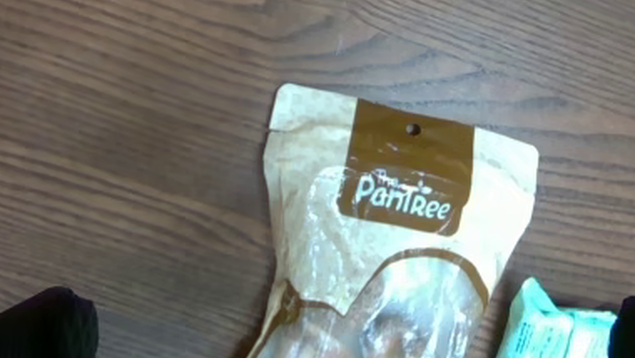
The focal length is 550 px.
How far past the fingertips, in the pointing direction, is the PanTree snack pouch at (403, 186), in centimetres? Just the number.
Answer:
17.1
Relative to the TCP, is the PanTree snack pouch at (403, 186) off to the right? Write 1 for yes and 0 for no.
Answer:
1
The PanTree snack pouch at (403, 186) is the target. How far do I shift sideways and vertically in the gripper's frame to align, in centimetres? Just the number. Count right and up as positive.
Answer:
(3.0, -8.0)
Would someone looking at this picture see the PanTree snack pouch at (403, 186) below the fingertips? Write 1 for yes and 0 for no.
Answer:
0
